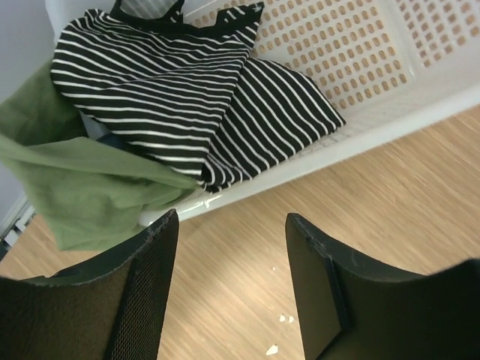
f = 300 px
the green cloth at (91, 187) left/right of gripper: left
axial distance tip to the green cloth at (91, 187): 50mm
